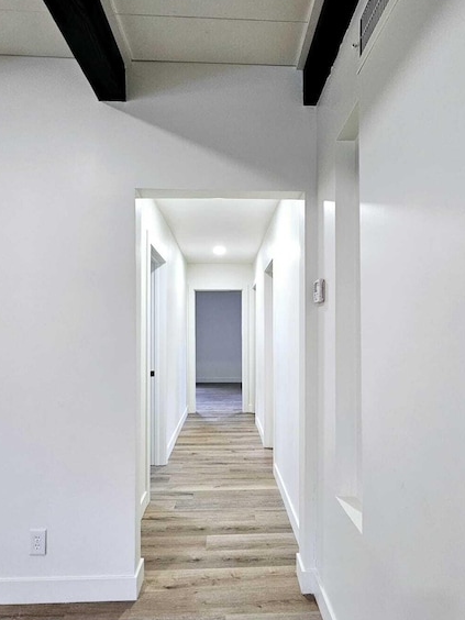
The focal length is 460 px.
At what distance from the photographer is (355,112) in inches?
67.6

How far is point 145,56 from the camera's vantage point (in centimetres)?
224

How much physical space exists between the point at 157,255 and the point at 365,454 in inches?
121

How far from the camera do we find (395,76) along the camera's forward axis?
4.20ft

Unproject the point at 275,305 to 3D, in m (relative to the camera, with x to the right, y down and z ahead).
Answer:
(0.40, -0.04, 4.28)

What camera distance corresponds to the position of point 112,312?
7.35 ft

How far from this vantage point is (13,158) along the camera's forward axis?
2.25 meters

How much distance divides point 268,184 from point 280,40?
0.61m

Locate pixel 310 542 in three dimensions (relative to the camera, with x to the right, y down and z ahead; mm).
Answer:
(386, 1151, 2211)

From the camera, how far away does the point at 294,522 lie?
2.86 m

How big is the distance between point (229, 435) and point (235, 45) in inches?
178

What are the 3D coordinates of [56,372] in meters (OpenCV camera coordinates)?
(-0.84, 0.30, 2.22)

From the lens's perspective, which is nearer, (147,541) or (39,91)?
(39,91)

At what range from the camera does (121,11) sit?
193 cm

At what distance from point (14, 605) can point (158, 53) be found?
267 centimetres

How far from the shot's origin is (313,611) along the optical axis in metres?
2.04

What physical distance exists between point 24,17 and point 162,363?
3.13m

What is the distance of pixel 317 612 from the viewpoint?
2036mm

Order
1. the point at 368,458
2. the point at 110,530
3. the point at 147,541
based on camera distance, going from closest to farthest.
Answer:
the point at 368,458 → the point at 110,530 → the point at 147,541

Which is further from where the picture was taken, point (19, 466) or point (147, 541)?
point (147, 541)

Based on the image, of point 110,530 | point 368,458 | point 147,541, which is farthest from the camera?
point 147,541

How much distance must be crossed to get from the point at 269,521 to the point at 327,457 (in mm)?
1277

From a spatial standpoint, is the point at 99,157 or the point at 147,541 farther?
the point at 147,541
